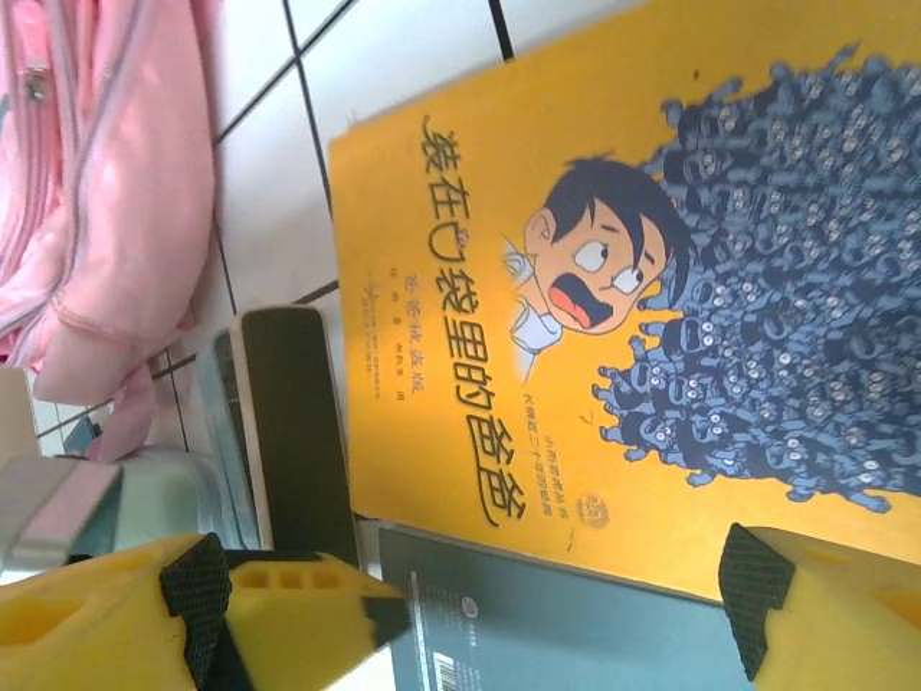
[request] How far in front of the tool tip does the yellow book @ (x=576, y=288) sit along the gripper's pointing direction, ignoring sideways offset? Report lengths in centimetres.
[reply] About 8 centimetres.
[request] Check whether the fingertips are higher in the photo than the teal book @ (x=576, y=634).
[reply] Yes.
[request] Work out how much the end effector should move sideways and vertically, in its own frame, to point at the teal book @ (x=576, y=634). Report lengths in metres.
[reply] Right by 0.03 metres, down by 0.08 metres.
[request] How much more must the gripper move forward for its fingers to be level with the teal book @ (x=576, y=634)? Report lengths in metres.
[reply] About 0.04 metres.
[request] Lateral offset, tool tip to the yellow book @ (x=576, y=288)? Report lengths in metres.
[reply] Right by 0.03 metres.
